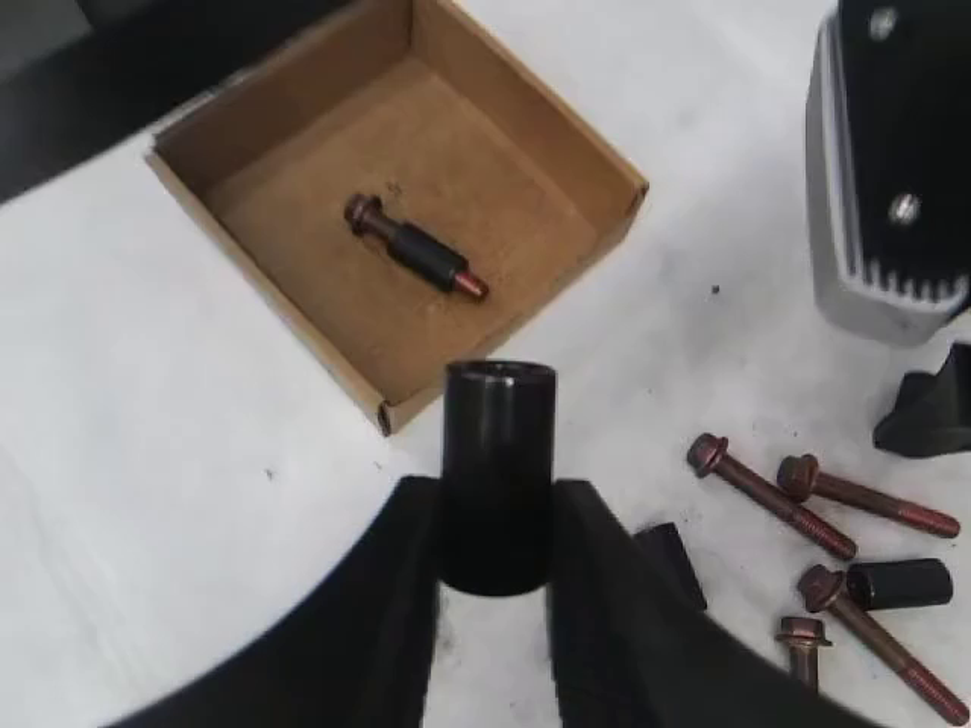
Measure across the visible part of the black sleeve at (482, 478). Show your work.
Actual size ≈ 1.7 cm
Opposite edges: (440, 477), (551, 480)
Apparent size = √((551 − 440)² + (480 − 477)²) = 111 px
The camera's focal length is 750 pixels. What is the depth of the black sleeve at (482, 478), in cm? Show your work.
Distance from the camera = focal length × actual size ÷ apparent size = 750 × 1.7 ÷ 111 = 11.5 cm
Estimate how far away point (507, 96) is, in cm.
35.6
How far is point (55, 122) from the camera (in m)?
0.367
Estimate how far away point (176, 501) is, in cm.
30.1
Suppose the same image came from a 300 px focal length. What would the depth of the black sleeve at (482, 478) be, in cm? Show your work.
Distance from the camera = focal length × actual size ÷ apparent size = 300 × 1.7 ÷ 111 = 4.6 cm
